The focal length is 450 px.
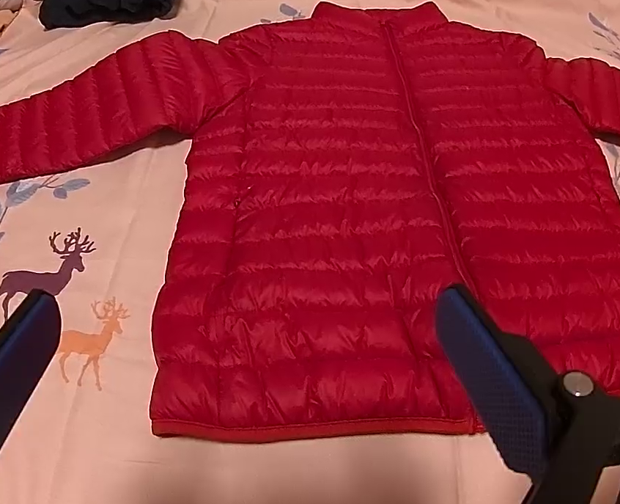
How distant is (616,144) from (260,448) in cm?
48.4

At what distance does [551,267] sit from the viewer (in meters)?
0.300

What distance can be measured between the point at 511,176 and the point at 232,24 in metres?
0.473

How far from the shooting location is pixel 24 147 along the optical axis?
41.0 cm

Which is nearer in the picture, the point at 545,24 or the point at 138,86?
the point at 138,86

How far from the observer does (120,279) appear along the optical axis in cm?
33.4

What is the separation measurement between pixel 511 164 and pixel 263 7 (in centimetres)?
48.9

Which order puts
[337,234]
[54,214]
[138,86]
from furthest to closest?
1. [138,86]
2. [54,214]
3. [337,234]

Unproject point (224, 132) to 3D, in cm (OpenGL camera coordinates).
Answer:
(-8.2, 11.4, -41.7)

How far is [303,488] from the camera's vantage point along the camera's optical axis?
0.798 ft

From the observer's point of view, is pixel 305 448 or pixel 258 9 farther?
pixel 258 9

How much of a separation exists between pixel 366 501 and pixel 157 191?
0.313 metres

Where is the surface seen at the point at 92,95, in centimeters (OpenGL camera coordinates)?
(-23.9, 16.7, -43.4)

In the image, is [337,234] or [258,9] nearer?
[337,234]

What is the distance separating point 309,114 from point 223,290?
20.8cm

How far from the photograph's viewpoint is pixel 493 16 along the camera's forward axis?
0.621 m

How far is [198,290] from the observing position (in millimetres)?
304

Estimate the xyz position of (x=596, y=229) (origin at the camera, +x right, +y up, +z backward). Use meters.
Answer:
(0.243, 0.006, -0.326)

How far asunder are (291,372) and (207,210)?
15.9cm

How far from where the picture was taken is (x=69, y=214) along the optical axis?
0.377 meters

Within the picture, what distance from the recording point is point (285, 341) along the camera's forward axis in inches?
10.86

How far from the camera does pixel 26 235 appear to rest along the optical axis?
14.13 inches

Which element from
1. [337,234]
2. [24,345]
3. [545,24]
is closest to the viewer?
[24,345]
